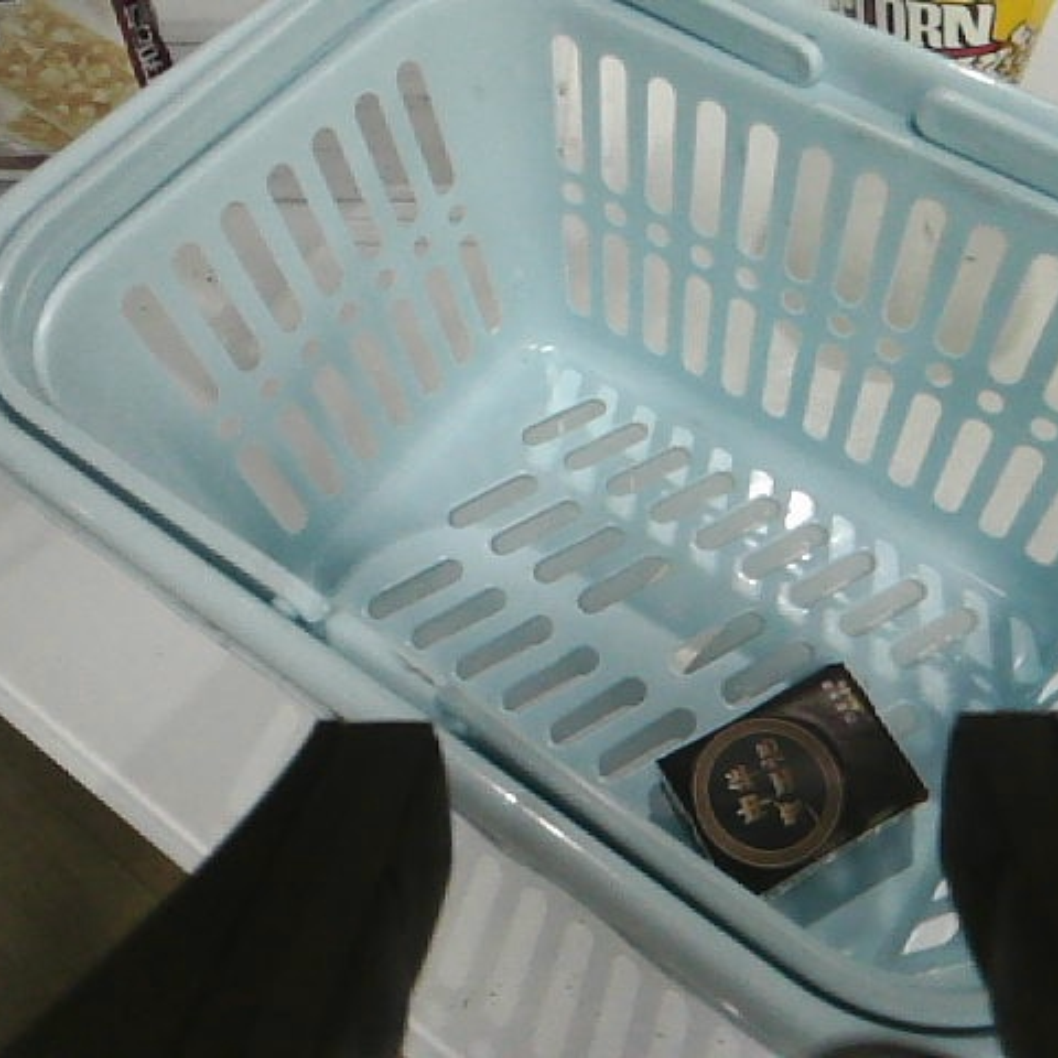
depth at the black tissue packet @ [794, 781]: 35.5cm
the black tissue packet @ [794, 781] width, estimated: 5.0cm
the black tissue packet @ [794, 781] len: 7.2cm
